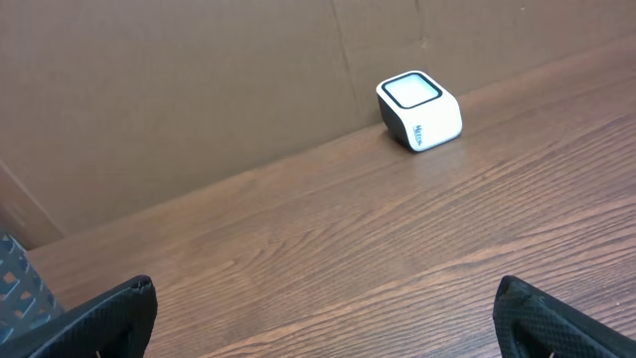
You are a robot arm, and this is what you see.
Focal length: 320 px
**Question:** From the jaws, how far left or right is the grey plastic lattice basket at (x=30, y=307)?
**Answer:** 25.5 cm to the left.

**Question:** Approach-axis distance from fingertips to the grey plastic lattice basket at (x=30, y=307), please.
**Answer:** About 13.3 cm.

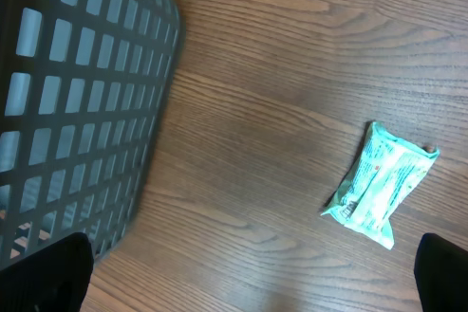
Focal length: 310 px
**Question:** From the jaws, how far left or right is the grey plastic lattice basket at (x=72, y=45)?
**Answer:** 11.7 cm to the left.

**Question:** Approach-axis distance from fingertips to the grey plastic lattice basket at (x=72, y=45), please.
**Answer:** About 14.1 cm.

